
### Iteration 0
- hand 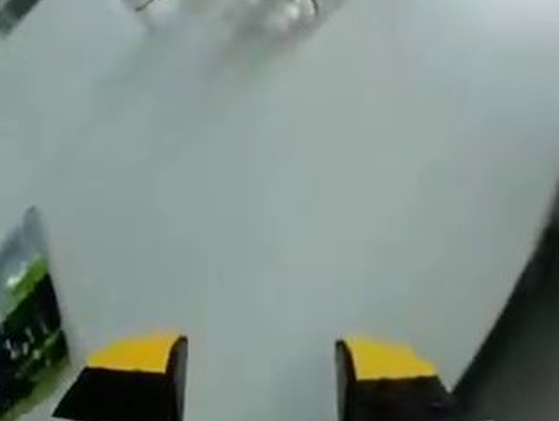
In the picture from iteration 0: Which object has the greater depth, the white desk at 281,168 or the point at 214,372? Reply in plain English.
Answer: The white desk at 281,168.

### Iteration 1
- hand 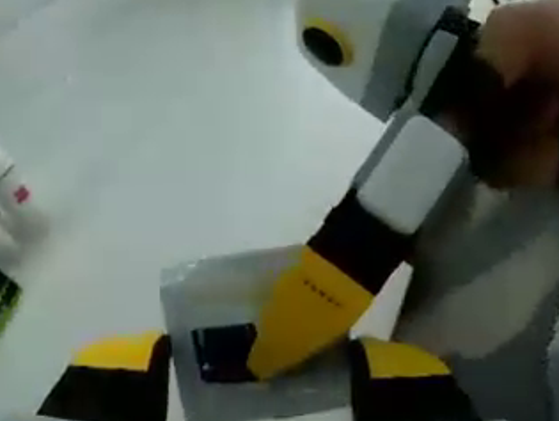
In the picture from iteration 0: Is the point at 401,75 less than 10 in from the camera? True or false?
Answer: true

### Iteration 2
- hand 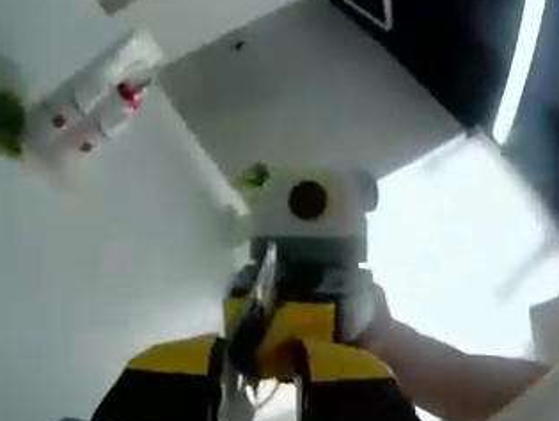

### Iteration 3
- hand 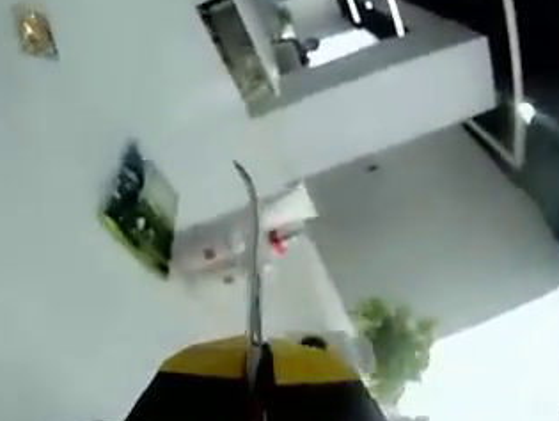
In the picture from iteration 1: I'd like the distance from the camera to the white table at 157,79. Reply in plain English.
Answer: About 19.2 in from the camera.
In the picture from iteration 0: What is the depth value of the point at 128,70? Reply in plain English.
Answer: Estimated at 12.7 in.
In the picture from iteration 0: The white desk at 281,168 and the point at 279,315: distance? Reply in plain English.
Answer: I'd say 3.1 in.
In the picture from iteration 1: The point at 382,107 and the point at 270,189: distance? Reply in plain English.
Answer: Around 7.4 in, point to point.
